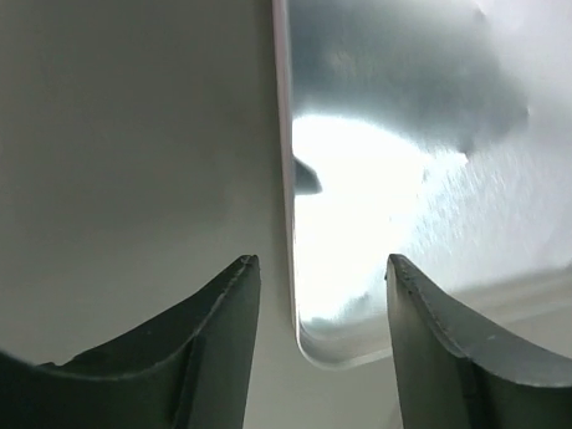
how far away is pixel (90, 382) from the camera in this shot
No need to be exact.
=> Approximately 0.05 m.
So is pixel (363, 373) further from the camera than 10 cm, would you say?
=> Yep.
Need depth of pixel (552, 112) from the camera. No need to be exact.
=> Approximately 0.19 m.
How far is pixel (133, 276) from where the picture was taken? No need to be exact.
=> Approximately 0.16 m.
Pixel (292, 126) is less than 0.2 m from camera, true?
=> Yep.
